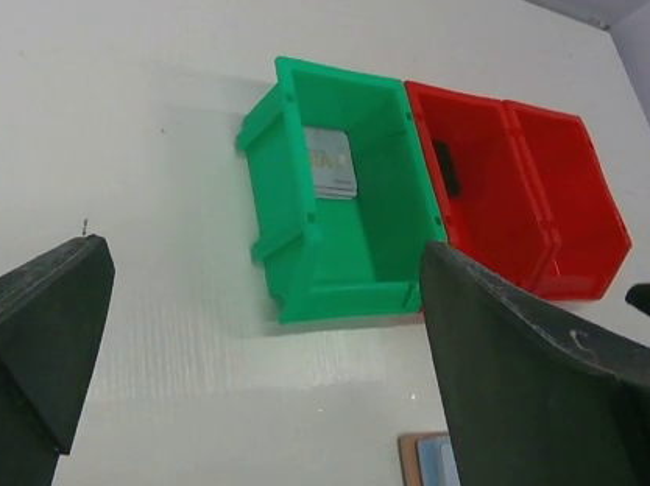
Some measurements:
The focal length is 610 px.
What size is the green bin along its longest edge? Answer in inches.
7.1
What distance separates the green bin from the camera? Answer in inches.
18.6
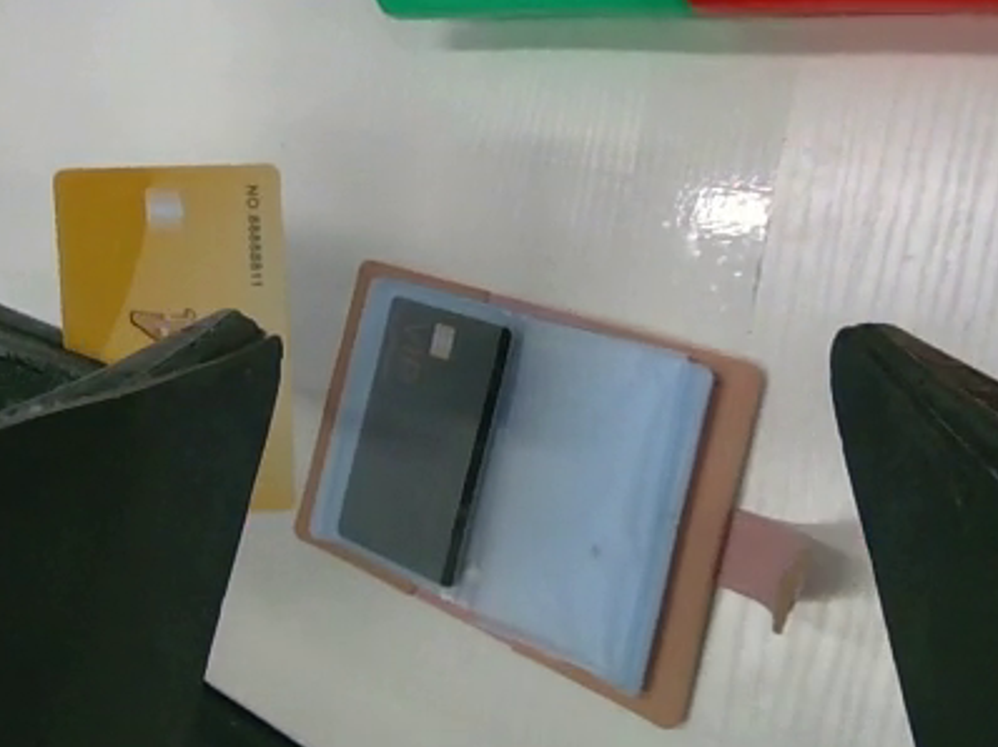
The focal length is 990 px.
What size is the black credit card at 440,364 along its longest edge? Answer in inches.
3.3
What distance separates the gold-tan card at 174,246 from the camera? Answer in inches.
9.0
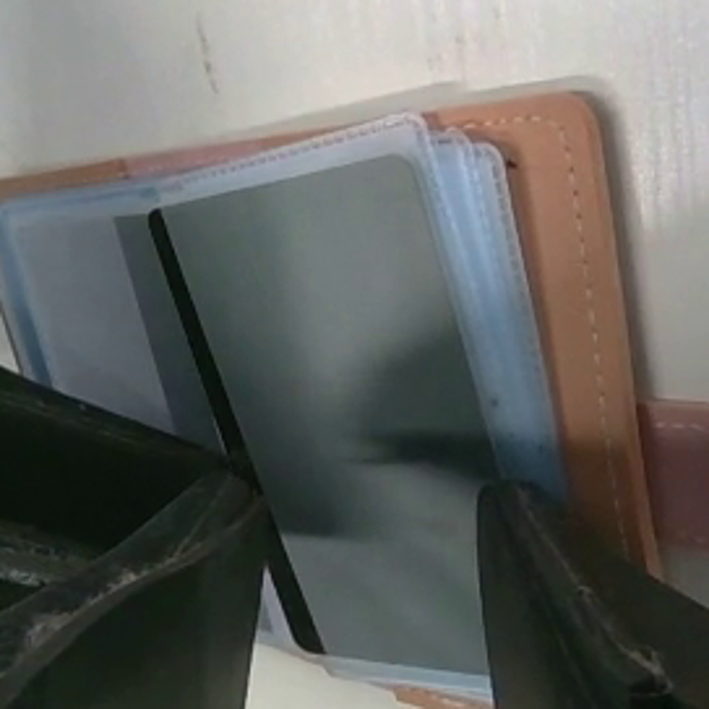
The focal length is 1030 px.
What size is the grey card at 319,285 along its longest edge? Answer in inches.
3.3
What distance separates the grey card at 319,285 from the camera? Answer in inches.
6.2
